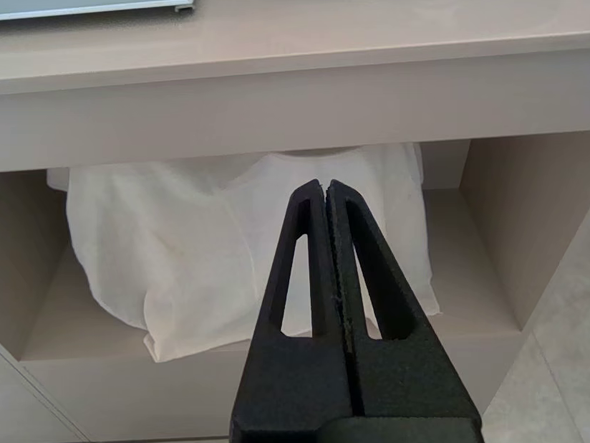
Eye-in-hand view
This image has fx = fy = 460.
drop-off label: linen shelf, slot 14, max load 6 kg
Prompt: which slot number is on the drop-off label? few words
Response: slot 14

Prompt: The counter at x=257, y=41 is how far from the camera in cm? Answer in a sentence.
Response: Judging by eye, the counter at x=257, y=41 is 40.3 cm from the camera.

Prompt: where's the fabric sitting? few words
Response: in an open cabinet shelf

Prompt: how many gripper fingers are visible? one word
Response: Two

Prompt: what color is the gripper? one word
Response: Black

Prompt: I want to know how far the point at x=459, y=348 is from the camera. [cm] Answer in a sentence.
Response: The distance between the lens and the point at x=459, y=348 is 77.2 cm.

